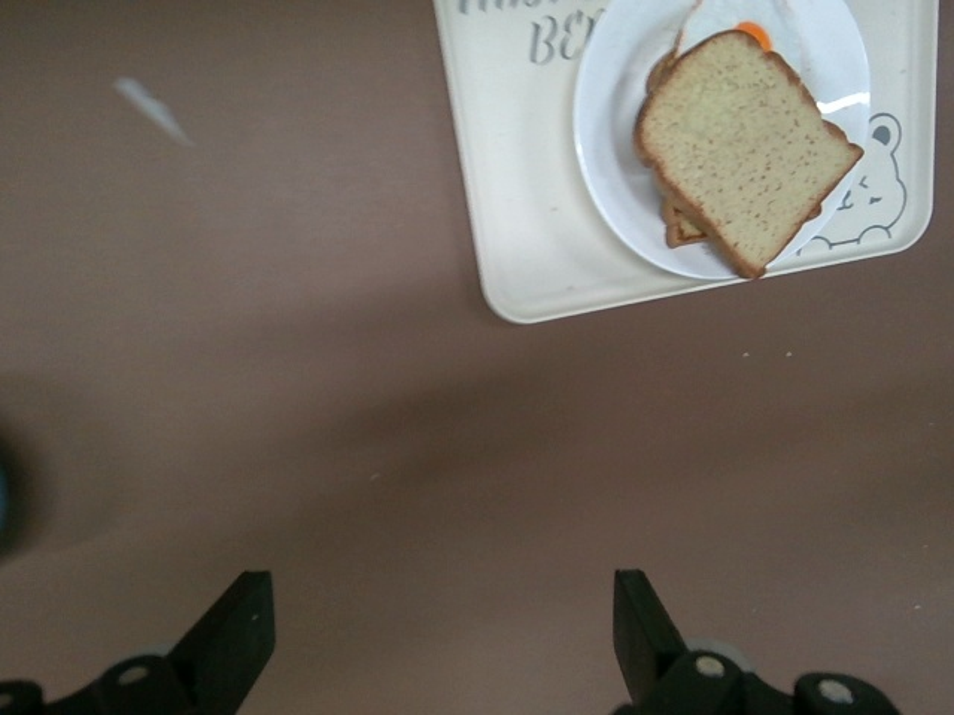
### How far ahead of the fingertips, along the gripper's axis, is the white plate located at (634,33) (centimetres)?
27.3 cm

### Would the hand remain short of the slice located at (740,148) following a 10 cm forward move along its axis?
yes

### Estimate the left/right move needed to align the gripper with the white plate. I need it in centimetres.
right: 11.9 cm

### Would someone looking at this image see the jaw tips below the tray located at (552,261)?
yes

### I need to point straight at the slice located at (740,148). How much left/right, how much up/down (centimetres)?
right: 18.2 cm / up: 18.6 cm

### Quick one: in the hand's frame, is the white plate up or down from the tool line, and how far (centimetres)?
up: 27.7 cm

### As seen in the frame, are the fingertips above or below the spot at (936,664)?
above

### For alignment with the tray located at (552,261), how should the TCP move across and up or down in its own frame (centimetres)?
right: 6.3 cm / up: 11.5 cm

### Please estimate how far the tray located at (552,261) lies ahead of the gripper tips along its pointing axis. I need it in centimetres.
28.3 cm

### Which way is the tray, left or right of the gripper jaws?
right

